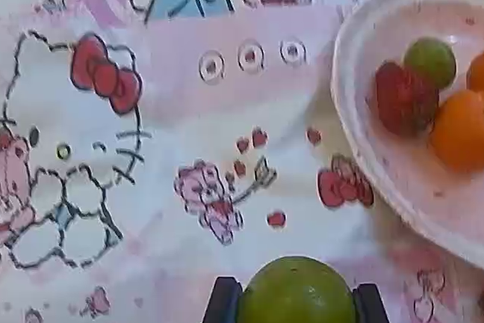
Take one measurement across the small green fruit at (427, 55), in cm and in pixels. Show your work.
True size ≈ 3.1 cm
Edges: (411, 44), (455, 75)
Size in the image = √((455 - 411)² + (75 - 44)²) = 54 px
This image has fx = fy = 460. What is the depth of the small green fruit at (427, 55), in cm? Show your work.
Distance from the camera = focal length · true size / size in the image = 460 · 3.1 / 54 = 26.4 cm
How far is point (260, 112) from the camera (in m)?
0.237
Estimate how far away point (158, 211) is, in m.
0.206
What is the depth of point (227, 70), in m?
0.243
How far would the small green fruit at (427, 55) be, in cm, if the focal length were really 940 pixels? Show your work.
Distance from the camera = focal length · true size / size in the image = 940 · 3.1 / 54 = 54.0 cm
